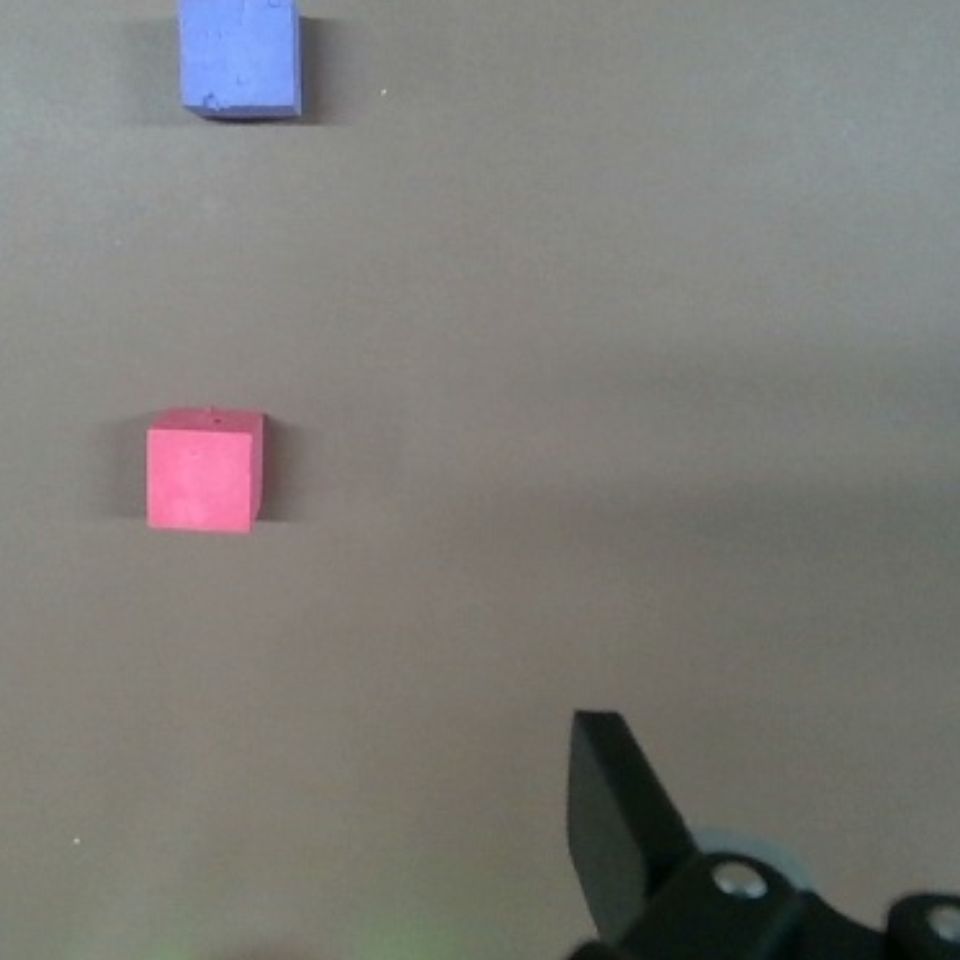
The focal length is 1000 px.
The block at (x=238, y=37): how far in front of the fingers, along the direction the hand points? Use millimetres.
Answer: 386
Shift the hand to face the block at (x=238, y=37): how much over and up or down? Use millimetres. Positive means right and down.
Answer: [-45, -216]
